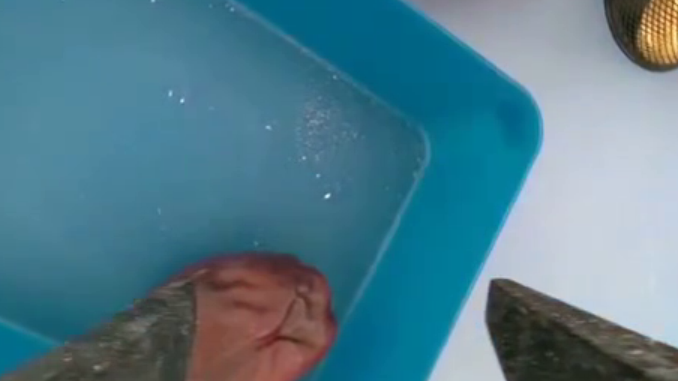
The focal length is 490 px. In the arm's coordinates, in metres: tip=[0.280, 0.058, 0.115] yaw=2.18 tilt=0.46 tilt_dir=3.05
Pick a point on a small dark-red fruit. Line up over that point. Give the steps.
Small dark-red fruit: pixel (248, 335)
Going straight down, the gripper lands at: (274, 262)
Error right in the image: about -0.012 m
Error up in the image: about -0.023 m
Image right, in the arm's axes = (cos(yaw), sin(yaw)) = (cos(2.18), sin(2.18)) = (-0.572, 0.820)
Image up, in the arm's axes = (-sin(yaw), cos(yaw)) = (-0.820, -0.572)
Move = error right * image right + error up * image up = -0.012 * (-0.572, 0.820) + (-0.023) * (-0.820, -0.572) = (0.026, 0.003) m
Target = tip + move = (0.280, 0.058) + (0.026, 0.003) = (0.306, 0.061) m
Length of the move = sqrt(0.026^2 + 0.003^2) = 0.026 m
Lined up before the move (within 0.02 m)? 0.026 >= 0.02, so no
